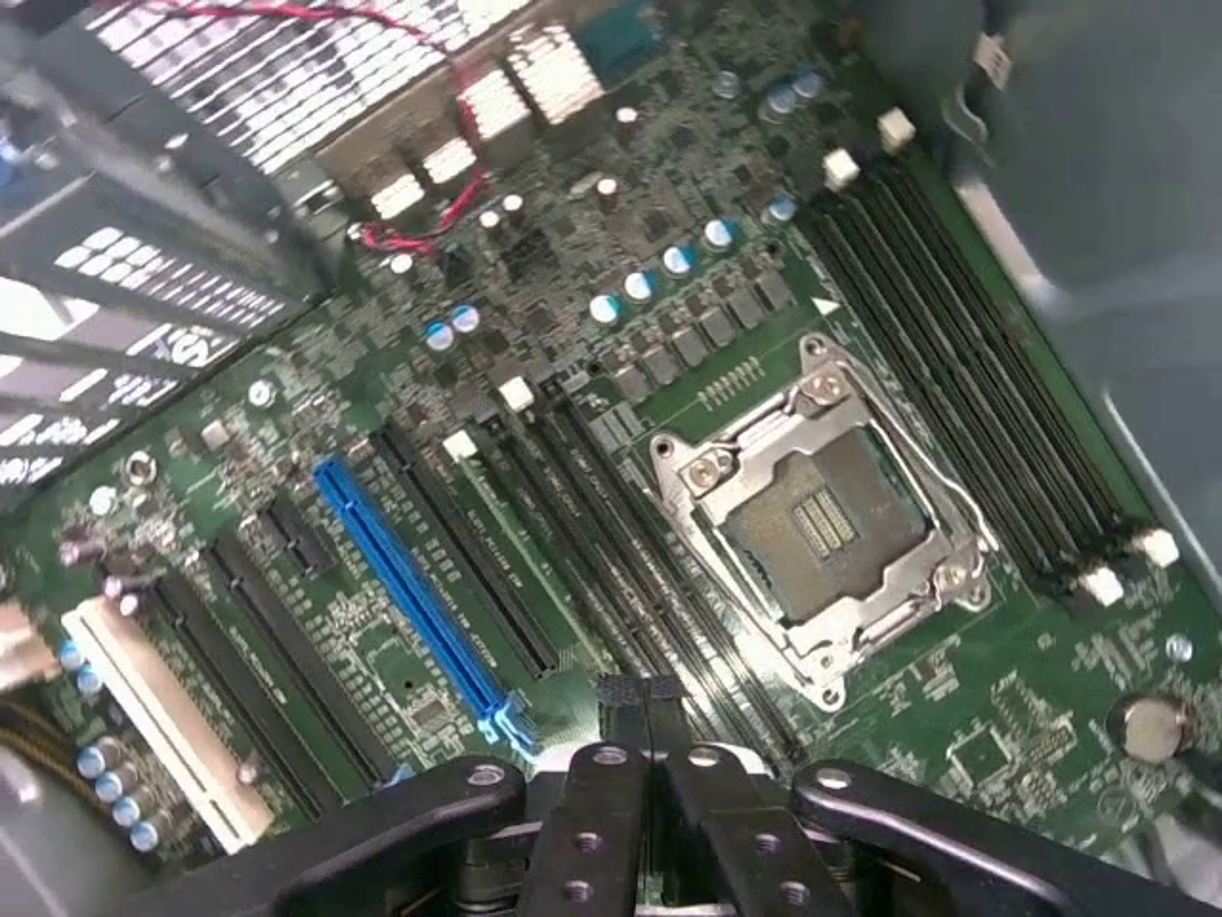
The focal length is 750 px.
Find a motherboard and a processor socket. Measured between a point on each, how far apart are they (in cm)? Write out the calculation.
Motherboard: pixel (715, 411), depth ≈ 23.4 cm
Processor socket: pixel (837, 535), depth ≈ 23.4 cm
Gap across the image ≈ 5.4 cm
Depth gap = 23.4 − 23.4 = 0.0 cm
Distance = √(gap across the image² + depth gap²) = √(5.4² + 0.0²) = 5.4 cm
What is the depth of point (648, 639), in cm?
23.2
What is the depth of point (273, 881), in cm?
7.5
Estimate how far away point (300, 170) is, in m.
0.196
